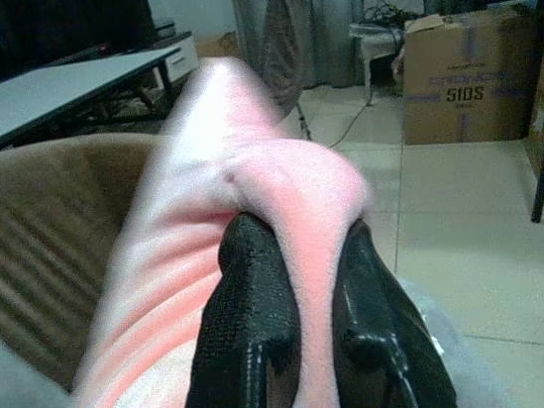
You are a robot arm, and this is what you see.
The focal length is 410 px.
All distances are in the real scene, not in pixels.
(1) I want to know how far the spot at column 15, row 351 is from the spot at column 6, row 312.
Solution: About 5.6 centimeters
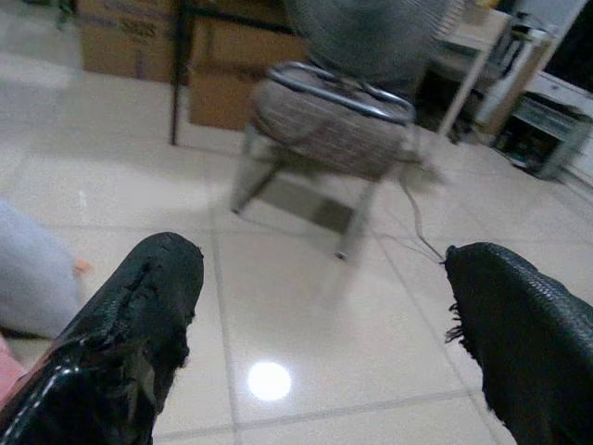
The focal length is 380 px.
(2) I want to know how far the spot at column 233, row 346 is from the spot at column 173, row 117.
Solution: About 88.0 centimeters
